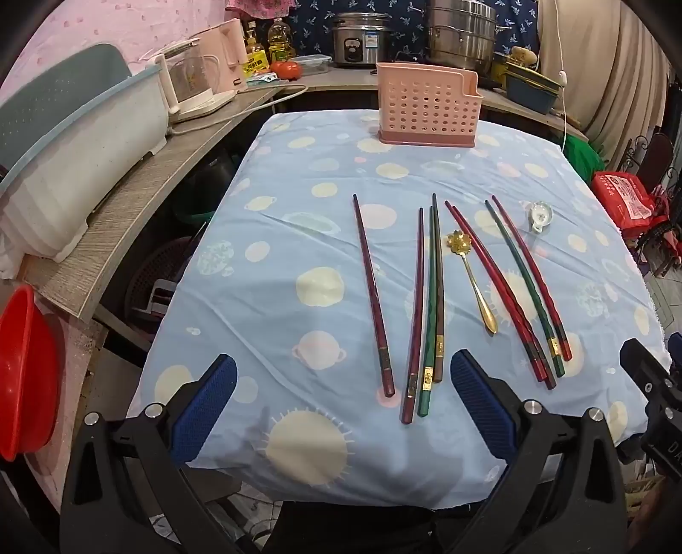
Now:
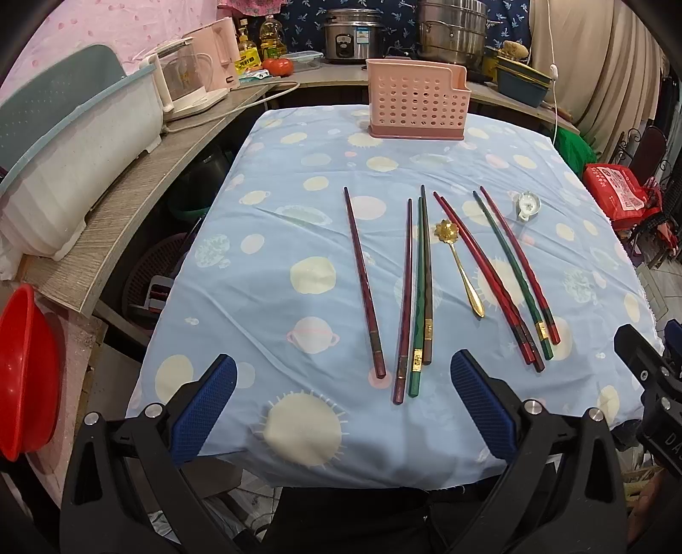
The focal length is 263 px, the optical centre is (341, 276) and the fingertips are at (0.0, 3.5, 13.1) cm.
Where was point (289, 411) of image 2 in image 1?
[292, 428]
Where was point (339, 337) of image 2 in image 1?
[346, 353]
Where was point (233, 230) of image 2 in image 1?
[238, 236]
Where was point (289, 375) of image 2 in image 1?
[293, 391]
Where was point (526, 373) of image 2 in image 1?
[537, 391]
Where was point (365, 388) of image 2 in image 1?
[373, 406]
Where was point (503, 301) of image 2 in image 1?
[515, 316]
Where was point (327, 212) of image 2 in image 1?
[335, 220]
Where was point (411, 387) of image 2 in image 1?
[421, 406]
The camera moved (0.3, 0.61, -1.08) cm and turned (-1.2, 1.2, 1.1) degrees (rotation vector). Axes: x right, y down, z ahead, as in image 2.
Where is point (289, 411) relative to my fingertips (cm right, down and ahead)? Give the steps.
In image 1: (292, 428)
Lens distortion: too large to triangulate
Estimated depth ~ 18.5 cm
Right of the camera ~ -4.1 cm
Down from the camera ~ 10.6 cm
Offset = (right, down, depth) - fingertips = (-4.1, 10.6, 18.5) - (0.0, 3.5, 13.1) = (-4.1, 7.1, 5.4) cm
Between the fingers? no
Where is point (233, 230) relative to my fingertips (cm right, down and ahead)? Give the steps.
In image 1: (238, 236)
Lens distortion: small
Without the rotation = (238, 236) rotated by (1.2, -1.2, -1.1) degrees = (230, 232)
Shift in x = 230 - 233 = -3 px, too small to triangulate
Estimated depth ~ 30.7 cm
Right of the camera ~ -13.5 cm
Down from the camera ~ -5.8 cm
Offset = (right, down, depth) - fingertips = (-13.5, -5.8, 30.7) - (0.0, 3.5, 13.1) = (-13.5, -9.3, 17.6) cm
Between the fingers? no
